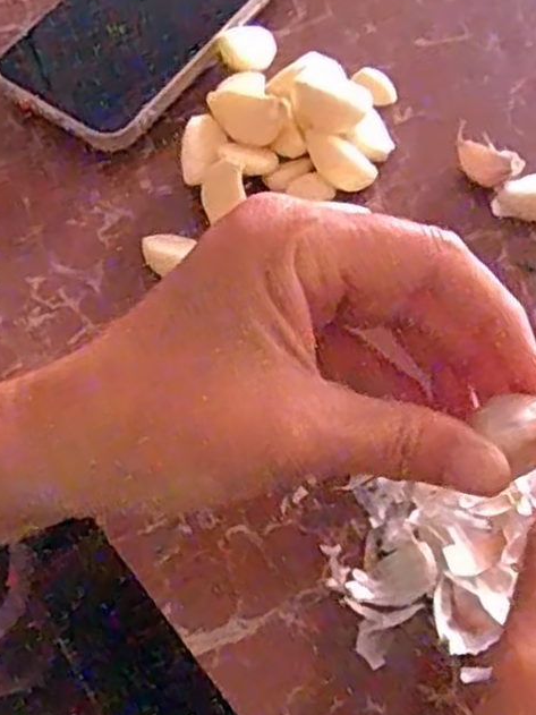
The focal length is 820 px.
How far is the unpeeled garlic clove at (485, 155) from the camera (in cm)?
34.0
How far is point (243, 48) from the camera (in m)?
0.36
